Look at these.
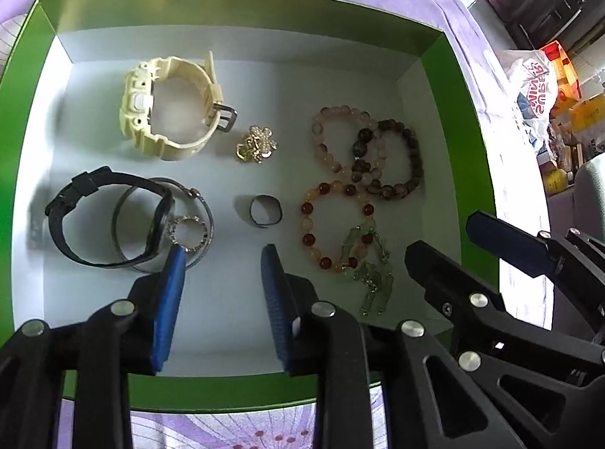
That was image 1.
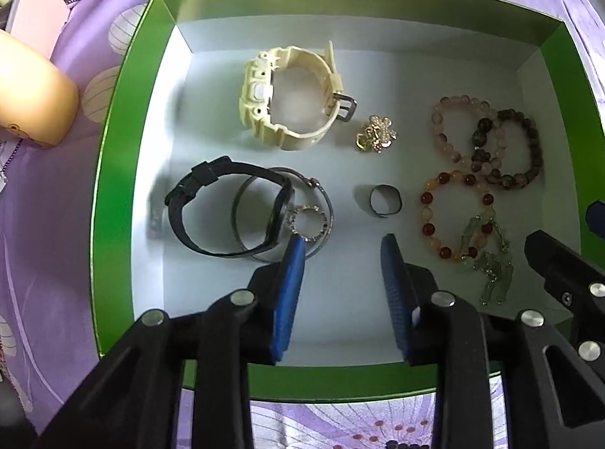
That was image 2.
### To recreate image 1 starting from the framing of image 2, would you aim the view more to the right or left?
right

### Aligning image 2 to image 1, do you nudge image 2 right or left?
left

